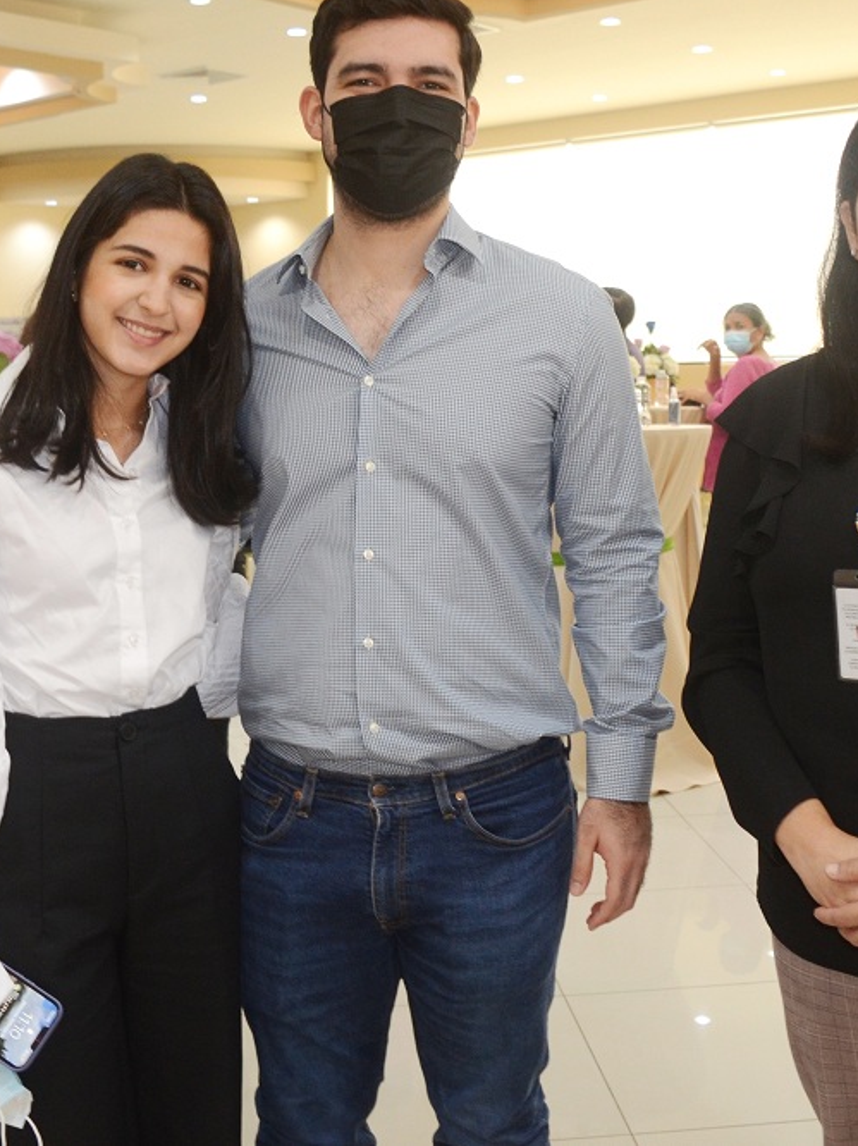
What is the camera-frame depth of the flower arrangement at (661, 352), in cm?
753.1
